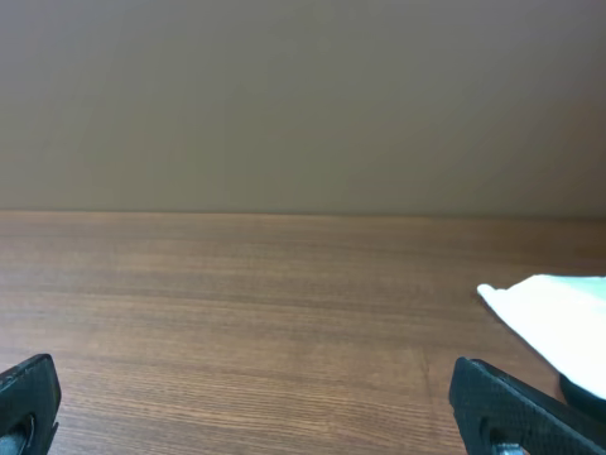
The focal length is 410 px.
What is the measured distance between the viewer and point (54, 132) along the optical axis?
1.946 ft

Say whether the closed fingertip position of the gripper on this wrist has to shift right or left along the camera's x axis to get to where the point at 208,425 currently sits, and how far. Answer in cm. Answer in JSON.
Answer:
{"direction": "left", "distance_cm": 6.0}

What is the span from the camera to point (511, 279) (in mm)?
469

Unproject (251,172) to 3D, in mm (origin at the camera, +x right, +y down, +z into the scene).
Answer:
(-77, -81, 605)

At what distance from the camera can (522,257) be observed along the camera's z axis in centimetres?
51.1

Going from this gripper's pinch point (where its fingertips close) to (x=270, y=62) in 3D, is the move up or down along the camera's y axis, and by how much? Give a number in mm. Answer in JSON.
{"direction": "up", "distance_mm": 248}

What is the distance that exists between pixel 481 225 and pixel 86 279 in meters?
0.523

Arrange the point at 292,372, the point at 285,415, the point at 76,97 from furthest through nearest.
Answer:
the point at 76,97 > the point at 292,372 > the point at 285,415

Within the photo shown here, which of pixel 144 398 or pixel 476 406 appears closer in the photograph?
pixel 476 406

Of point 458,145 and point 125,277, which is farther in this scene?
point 458,145

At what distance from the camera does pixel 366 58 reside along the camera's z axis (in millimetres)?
520

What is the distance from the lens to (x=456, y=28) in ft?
1.637

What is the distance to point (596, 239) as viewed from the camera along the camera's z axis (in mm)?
549

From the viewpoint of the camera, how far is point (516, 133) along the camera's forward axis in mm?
555

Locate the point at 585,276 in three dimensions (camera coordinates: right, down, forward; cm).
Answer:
(30.6, 5.3, 47.4)

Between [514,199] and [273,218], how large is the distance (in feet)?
1.117

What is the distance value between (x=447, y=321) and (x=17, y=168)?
67.3cm

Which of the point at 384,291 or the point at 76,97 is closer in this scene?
the point at 384,291

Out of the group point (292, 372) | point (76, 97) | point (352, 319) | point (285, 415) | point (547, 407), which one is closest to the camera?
point (547, 407)

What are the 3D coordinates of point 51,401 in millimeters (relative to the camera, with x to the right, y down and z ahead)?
(-57, 39, 87)

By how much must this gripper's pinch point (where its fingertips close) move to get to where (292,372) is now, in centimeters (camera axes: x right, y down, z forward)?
(0.0, 8.7, 24.9)

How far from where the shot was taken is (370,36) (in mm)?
507

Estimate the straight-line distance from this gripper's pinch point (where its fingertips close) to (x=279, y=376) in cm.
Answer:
26.1

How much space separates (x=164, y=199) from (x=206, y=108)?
166 mm

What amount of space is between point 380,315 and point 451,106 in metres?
0.297

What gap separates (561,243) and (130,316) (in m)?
0.523

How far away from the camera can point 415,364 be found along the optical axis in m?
0.354
